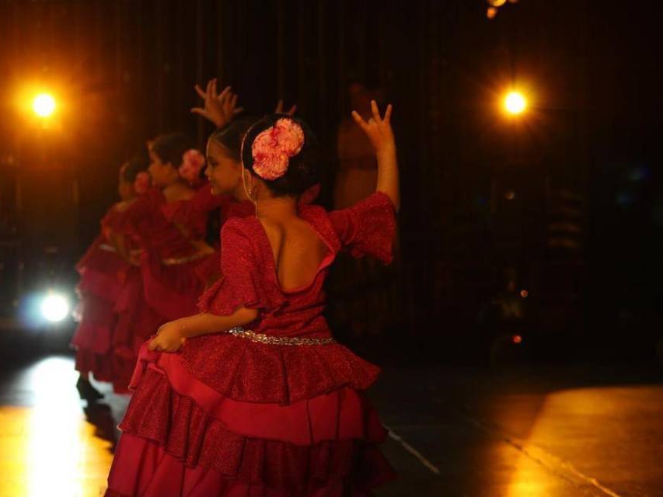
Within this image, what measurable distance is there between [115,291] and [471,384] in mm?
2756

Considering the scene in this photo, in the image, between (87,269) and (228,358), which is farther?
(87,269)

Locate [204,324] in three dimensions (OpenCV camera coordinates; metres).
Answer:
(-0.41, 0.25, 4.15)

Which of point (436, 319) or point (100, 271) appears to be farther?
point (436, 319)

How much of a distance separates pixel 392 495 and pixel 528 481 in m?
0.76

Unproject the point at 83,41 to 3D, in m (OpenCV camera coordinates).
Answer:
(-2.51, -2.10, 12.91)

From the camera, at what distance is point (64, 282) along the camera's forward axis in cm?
1316

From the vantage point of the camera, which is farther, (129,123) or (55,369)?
(129,123)

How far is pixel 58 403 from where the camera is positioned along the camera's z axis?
345 inches

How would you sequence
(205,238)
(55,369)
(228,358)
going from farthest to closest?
(55,369)
(205,238)
(228,358)

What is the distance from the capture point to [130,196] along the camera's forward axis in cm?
920

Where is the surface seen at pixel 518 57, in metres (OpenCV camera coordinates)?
(1.77, -1.81, 12.02)

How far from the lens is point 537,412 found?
325 inches

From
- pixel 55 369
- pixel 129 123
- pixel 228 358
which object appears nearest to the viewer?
pixel 228 358

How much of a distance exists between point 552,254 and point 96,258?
461 cm

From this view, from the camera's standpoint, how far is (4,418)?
7.99 metres

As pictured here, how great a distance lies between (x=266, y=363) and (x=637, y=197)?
819 cm

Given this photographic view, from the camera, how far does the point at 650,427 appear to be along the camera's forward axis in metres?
7.68

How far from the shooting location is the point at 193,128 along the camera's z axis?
41.5 ft

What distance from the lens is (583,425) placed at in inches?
305

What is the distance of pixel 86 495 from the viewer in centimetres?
575

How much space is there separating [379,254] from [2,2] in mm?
9465

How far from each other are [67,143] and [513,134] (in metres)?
4.57
